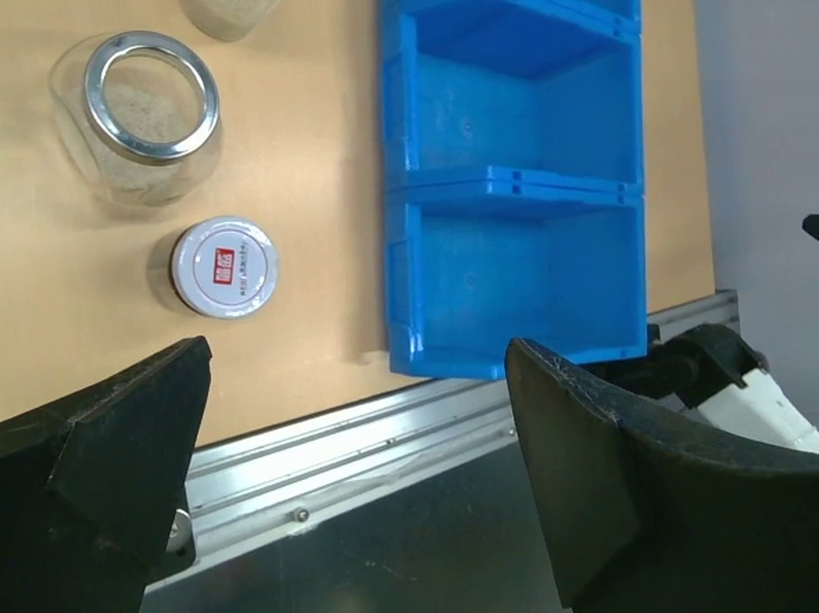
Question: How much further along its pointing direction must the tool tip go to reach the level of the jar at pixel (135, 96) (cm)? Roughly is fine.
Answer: 17 cm

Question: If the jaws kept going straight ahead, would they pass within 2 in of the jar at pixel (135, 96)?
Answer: no

